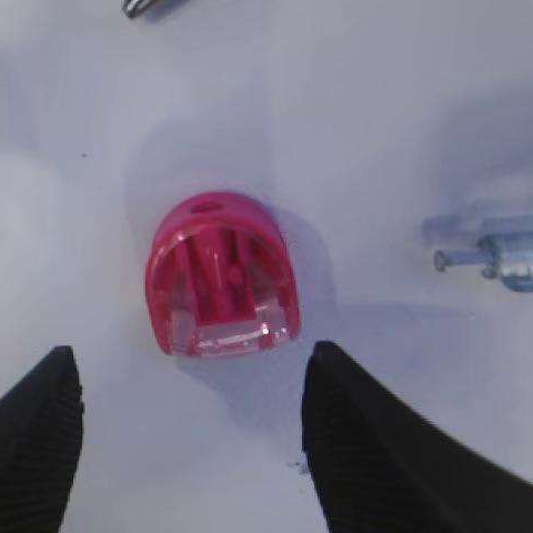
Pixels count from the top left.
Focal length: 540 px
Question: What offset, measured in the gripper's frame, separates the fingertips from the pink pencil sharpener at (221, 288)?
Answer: 0.8 cm to the right / 1.0 cm up / 1.5 cm forward

